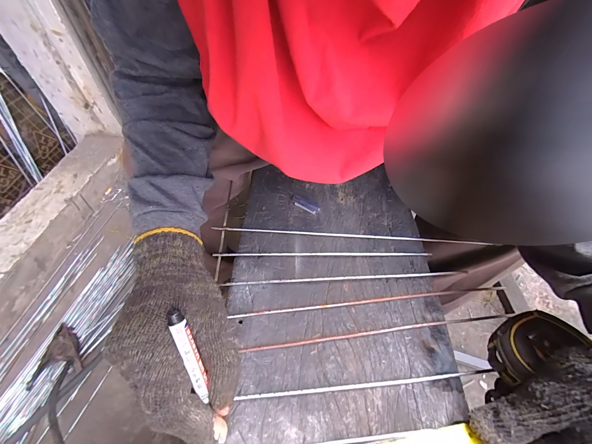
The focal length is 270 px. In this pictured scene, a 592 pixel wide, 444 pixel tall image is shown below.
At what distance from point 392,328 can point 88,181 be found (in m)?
0.991

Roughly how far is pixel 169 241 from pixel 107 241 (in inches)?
29.26

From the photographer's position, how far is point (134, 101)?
26.3cm

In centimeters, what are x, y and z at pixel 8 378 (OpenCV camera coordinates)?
(-62.8, 34.2, 57.9)

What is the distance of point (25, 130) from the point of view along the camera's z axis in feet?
2.867

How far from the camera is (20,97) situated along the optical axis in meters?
0.867

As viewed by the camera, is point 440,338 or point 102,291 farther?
point 102,291

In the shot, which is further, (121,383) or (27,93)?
(27,93)

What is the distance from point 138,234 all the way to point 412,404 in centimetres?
30.3

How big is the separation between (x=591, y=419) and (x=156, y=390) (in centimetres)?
28.4

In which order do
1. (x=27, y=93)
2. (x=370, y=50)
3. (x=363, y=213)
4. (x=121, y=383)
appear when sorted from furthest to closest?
1. (x=27, y=93)
2. (x=121, y=383)
3. (x=363, y=213)
4. (x=370, y=50)

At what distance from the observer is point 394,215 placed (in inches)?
15.40

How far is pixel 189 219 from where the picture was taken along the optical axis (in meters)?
0.252

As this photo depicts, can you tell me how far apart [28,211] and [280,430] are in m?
0.949

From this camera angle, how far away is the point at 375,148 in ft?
0.758

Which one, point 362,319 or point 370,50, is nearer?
point 370,50

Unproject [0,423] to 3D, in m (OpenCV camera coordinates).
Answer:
(-0.589, 0.402, 0.528)

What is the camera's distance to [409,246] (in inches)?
14.13

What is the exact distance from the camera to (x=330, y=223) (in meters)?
0.378

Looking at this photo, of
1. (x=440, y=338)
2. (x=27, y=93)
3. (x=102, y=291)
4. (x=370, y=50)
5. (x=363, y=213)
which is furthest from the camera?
(x=27, y=93)

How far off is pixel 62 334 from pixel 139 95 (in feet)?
2.134

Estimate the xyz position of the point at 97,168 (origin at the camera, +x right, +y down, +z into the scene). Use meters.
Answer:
(-0.664, -0.179, 0.887)

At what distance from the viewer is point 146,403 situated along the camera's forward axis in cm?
16.6
